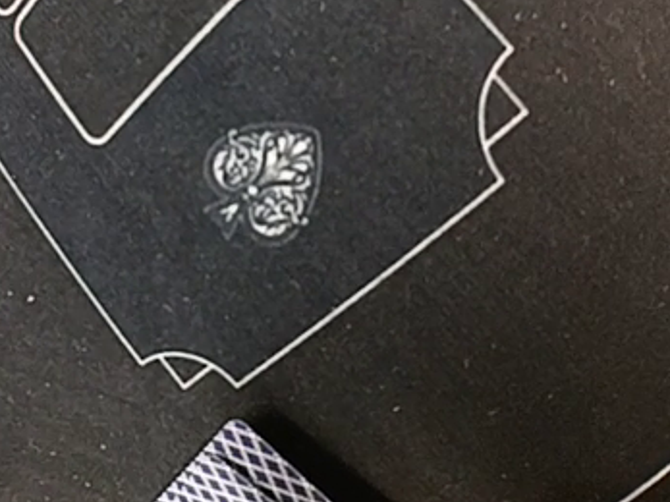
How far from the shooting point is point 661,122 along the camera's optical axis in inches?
3.44

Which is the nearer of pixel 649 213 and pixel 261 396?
pixel 649 213

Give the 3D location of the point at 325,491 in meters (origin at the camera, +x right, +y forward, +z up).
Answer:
(-0.001, 0.115, -0.044)

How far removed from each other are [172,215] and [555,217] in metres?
0.064

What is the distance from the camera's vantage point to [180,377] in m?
0.118

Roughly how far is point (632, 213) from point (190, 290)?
0.244 ft

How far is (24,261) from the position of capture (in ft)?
0.406

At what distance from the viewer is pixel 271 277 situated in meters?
0.109

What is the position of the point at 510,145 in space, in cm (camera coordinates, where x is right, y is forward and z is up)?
(2.6, 9.4, 1.5)

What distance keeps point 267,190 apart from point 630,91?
2.32 inches

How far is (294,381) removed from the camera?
112 millimetres

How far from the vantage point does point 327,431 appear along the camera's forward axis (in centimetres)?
11.2

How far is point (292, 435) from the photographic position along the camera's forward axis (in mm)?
114

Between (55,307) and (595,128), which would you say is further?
(55,307)

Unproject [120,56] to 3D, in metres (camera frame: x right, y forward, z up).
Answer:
(-0.038, 0.108, 0.034)

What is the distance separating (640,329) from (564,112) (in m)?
0.035

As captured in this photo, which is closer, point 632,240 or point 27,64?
point 632,240

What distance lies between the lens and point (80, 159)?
0.377 feet

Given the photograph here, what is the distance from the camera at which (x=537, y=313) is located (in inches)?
3.87

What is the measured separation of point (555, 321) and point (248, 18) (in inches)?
2.70

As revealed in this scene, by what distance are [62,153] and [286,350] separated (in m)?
0.056
